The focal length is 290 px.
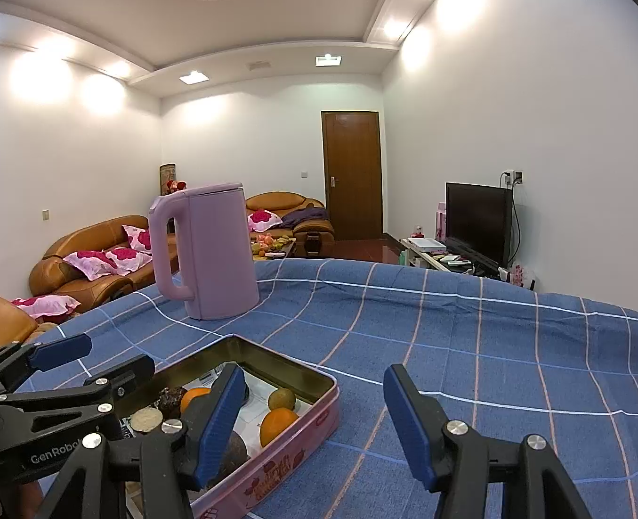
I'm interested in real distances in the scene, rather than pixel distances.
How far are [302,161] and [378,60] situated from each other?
1968 millimetres

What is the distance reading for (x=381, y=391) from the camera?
0.27 metres

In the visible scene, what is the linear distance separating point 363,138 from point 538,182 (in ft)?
11.18

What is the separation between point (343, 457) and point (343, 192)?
4.41m

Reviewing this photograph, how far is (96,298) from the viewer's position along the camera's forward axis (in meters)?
1.52

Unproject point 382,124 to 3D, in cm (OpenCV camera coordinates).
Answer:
(99.3, -215.3, 416.9)

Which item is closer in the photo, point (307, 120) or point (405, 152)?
point (405, 152)

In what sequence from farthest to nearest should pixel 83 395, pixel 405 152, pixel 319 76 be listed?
pixel 319 76 → pixel 405 152 → pixel 83 395

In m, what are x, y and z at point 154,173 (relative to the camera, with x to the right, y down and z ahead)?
(-2.534, -1.421, 3.871)

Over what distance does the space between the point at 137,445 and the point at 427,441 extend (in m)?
0.09

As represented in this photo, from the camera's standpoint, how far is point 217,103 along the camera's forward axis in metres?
3.94

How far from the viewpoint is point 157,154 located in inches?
155.36

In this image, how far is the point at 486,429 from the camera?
0.646 feet

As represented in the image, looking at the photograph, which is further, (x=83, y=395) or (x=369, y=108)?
(x=369, y=108)

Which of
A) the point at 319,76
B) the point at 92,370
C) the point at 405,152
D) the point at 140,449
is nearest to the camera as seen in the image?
the point at 140,449

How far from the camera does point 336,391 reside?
0.22 m

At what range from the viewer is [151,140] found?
12.177 ft

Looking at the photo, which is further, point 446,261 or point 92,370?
point 446,261

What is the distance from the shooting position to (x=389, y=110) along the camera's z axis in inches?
150.10

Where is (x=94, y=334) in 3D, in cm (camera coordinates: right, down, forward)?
(-36.3, 10.9, 35.3)

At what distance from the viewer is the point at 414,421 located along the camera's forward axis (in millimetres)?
76

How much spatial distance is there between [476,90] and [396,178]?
2270 millimetres

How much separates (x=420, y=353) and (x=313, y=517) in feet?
0.78
